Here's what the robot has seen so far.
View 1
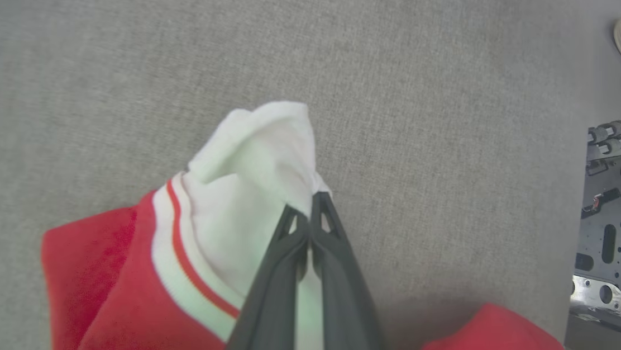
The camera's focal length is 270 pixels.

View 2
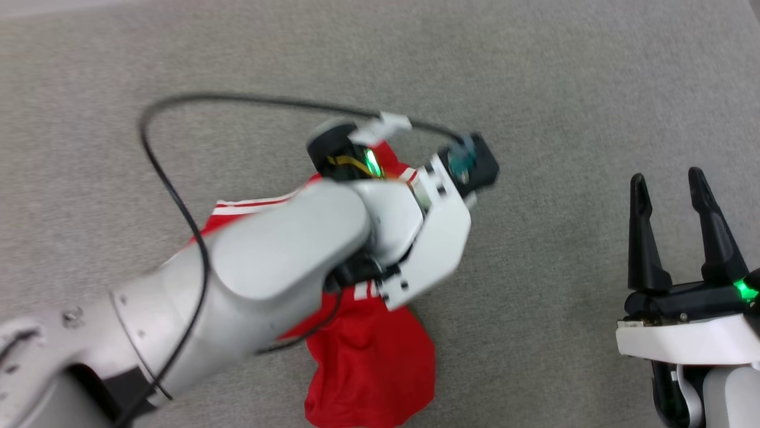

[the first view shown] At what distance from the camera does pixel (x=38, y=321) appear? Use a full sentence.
The camera's distance to pixel (x=38, y=321) comes out to 13.3 centimetres.
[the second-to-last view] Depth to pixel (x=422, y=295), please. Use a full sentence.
The depth of pixel (x=422, y=295) is 14.6 centimetres.
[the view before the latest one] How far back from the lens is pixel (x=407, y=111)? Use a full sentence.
From the lens, pixel (x=407, y=111) is about 16.1 centimetres away.
